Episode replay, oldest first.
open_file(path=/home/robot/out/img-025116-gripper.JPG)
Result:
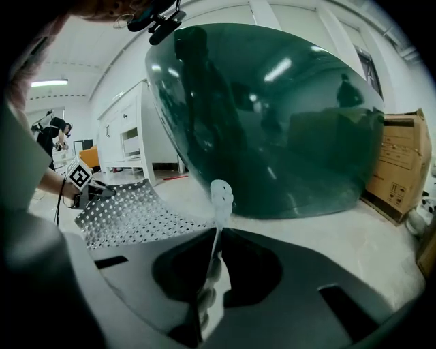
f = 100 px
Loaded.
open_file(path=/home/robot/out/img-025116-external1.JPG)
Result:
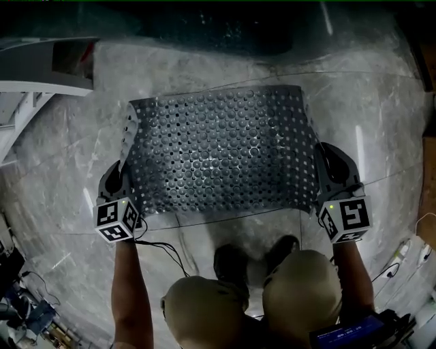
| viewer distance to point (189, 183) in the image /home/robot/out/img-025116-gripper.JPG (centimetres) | 68.0 |
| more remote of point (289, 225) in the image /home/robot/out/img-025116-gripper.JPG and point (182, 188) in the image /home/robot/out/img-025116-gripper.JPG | point (182, 188) in the image /home/robot/out/img-025116-gripper.JPG |
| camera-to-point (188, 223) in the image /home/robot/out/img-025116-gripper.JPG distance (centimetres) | 31.3 |
